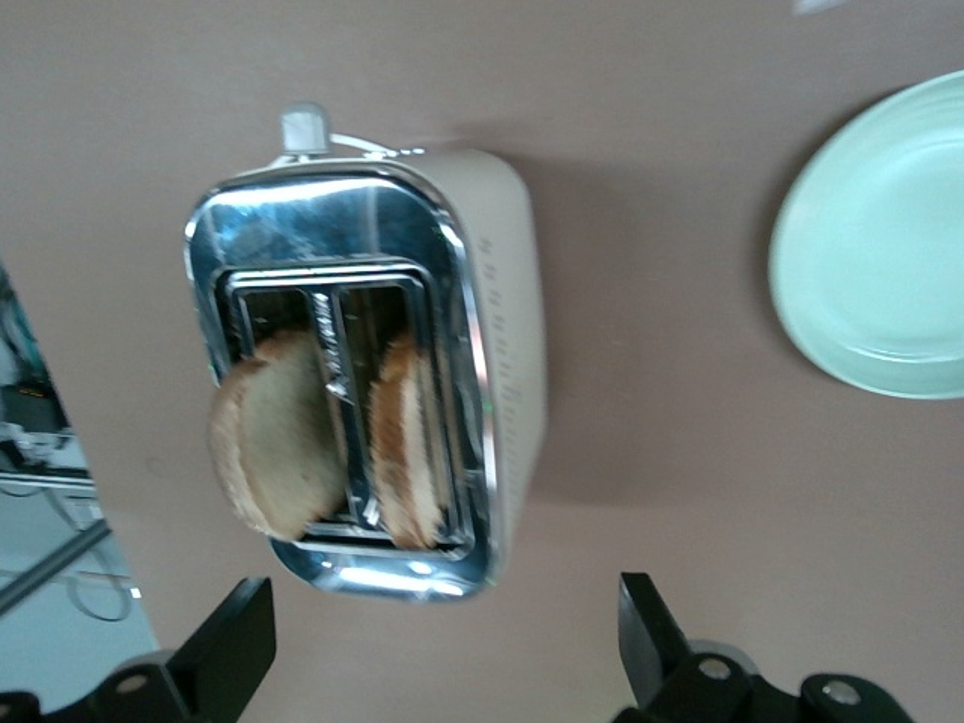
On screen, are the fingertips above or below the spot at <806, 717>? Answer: The fingertips appear above the spot at <806, 717> in the image.
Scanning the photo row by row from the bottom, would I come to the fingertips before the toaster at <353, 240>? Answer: Yes.
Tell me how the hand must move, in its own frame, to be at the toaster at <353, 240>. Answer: In gripper coordinates, the offset from the fingertips to the toaster at <353, 240> is 2.0 in left, 4.4 in up and 4.2 in forward.
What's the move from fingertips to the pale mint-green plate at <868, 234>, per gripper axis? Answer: Go 10.0 in right, 5.1 in up and 8.6 in forward.
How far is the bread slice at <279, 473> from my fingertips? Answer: Close to 6.4 in.
